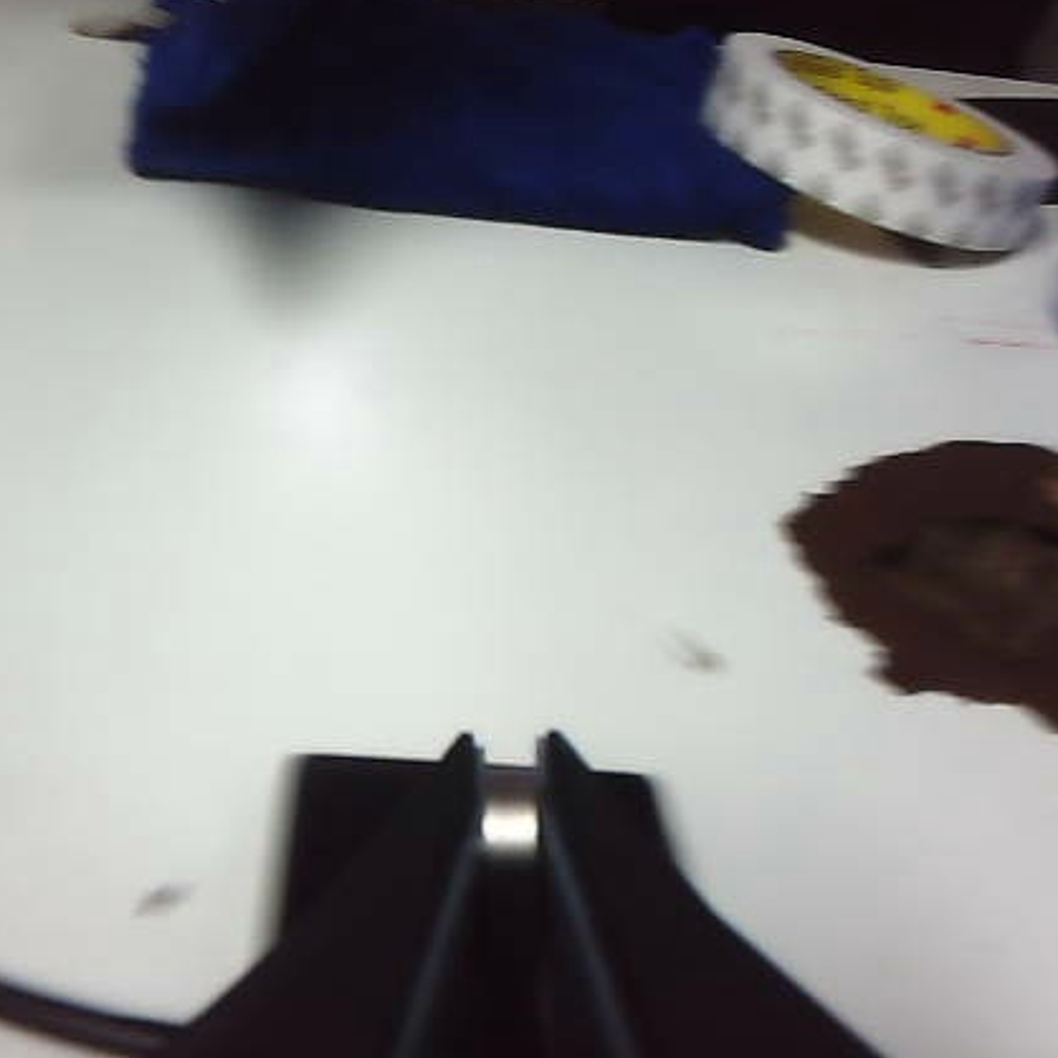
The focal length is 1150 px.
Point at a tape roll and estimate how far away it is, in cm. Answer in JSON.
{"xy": [879, 140], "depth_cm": 33.3}
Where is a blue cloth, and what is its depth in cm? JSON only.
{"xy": [426, 105], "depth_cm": 37.2}
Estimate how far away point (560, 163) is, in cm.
35.0
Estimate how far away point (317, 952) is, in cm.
6.9
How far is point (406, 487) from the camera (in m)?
0.230
